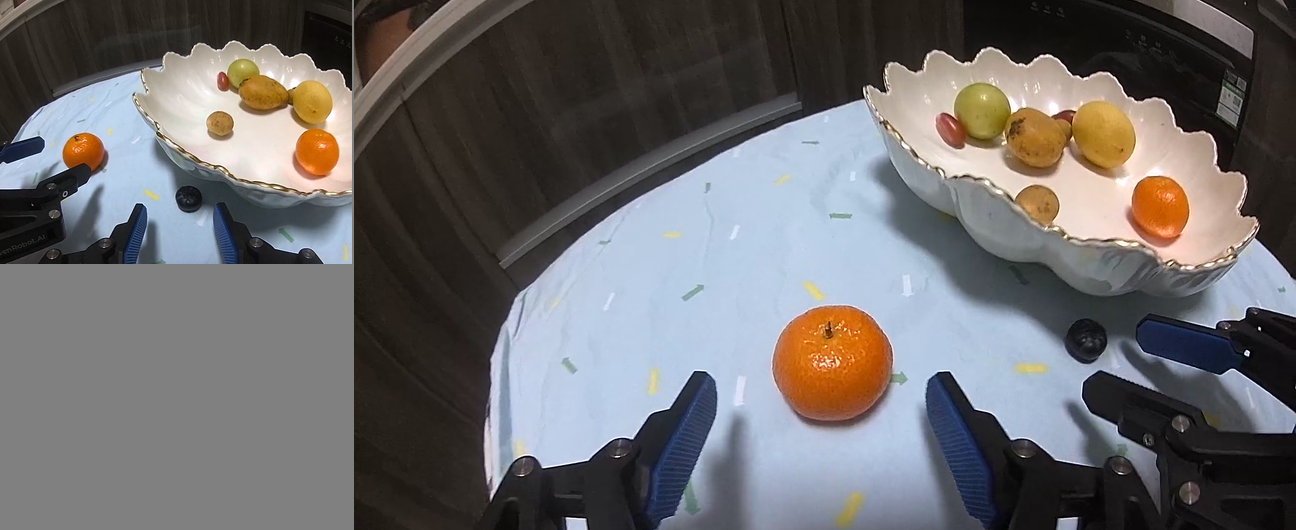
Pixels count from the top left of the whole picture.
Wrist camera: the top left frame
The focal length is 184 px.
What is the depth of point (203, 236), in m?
0.131
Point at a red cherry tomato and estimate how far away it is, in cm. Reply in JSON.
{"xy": [221, 80], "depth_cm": 25.1}
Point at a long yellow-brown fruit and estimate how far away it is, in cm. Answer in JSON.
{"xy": [263, 92], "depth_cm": 19.1}
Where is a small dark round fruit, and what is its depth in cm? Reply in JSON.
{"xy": [188, 198], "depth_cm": 14.3}
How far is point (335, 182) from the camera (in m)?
0.119
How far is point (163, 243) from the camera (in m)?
0.129
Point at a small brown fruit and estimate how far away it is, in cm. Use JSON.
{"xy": [219, 123], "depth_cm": 17.4}
